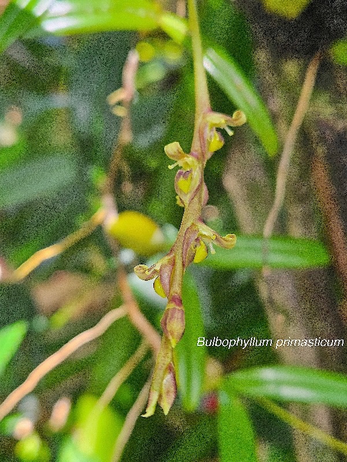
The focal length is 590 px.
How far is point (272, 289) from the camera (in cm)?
15.8
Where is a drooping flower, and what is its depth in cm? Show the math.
Position in the image: (185, 252)
Endpoints: (148, 416), (211, 113)
Size in the image = √((211 - 148)² + (416 - 113)²) = 309 px
Actual size ≈ 6.6 cm
Distance from the camera = focal length · actual size / size in the image = 590 · 6.6 / 309 = 12.6 cm
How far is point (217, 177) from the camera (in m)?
0.155
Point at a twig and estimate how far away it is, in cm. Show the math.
Position in the image: (290, 144)
Endpoints: (266, 237), (318, 52)
Size in the image = √((318 - 266)² + (237 - 52)²) = 192 px
Actual size ≈ 5.1 cm
Distance from the camera = focal length · actual size / size in the image = 590 · 5.1 / 192 = 15.7 cm
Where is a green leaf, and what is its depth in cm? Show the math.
Position in the image: (189, 348)
Endpoints: (191, 275), (191, 410)
Size in the image = 410 - 275 = 135 px
Actual size ≈ 3.3 cm
Distance from the camera = focal length · actual size / size in the image = 590 · 3.3 / 135 = 14.4 cm
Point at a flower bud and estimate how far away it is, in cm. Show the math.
Position in the image: (168, 389)
Endpoints: (165, 414), (171, 362)
Size in the image = √((171 - 165)² + (414 - 362)²) = 52 px
Actual size ≈ 1.0 cm
Distance from the camera = focal length · actual size / size in the image = 590 · 1.0 / 52 = 11.3 cm
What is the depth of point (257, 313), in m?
0.158
